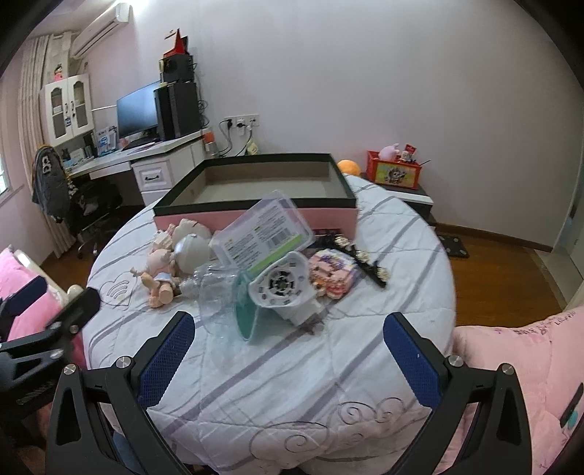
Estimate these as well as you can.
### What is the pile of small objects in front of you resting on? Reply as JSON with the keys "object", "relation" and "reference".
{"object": "pile of small objects", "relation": "on", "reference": "table with a pale marbled surface"}

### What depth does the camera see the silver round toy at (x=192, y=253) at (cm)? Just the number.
23.1

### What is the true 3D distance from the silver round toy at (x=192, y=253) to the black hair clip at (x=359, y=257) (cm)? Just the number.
18.2

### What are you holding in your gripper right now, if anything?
Nothing

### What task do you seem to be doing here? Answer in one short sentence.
I seem to be about to pick up objects from the pile on the table, perhaps to put them in the empty bin.

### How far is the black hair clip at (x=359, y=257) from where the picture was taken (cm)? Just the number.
23.6

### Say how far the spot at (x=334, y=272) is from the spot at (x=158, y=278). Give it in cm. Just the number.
18.5

